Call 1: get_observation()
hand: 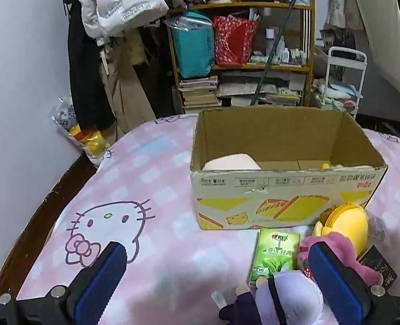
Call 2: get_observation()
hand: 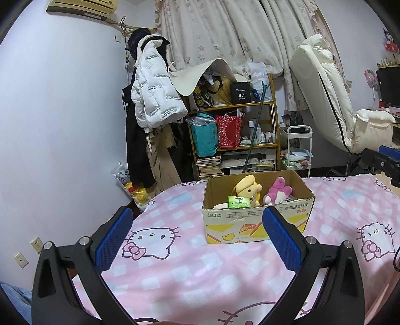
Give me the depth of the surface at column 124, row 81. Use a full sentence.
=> The surface at column 124, row 81 is at a depth of 48.4 in.
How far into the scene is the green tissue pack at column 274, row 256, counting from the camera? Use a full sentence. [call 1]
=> The distance between the camera and the green tissue pack at column 274, row 256 comes out to 9.0 in.
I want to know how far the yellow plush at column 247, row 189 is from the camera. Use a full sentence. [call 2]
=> Seen from the camera, the yellow plush at column 247, row 189 lies at a depth of 14.5 in.
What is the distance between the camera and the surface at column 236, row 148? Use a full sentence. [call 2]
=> The camera is separated from the surface at column 236, row 148 by 45.3 in.
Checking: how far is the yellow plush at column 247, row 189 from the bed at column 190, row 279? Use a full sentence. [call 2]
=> The direct distance between the yellow plush at column 247, row 189 and the bed at column 190, row 279 works out to 9.8 in.
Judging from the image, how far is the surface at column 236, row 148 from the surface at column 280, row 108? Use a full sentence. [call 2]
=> The distance of the surface at column 236, row 148 from the surface at column 280, row 108 is about 22.7 in.
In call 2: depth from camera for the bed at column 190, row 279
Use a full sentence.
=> In camera coordinates, the bed at column 190, row 279 has a depth of 9.4 in.
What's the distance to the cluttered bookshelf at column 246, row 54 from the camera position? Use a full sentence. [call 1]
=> The cluttered bookshelf at column 246, row 54 is at a depth of 38.1 in.
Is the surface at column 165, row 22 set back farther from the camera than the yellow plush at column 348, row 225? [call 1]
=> yes
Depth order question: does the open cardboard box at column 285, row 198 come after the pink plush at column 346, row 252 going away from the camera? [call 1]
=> yes
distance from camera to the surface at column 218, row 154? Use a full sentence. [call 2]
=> From the lens, the surface at column 218, row 154 is about 48.6 in away.
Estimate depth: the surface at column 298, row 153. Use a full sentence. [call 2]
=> As far as I can tell, the surface at column 298, row 153 is 37.7 in from the camera.
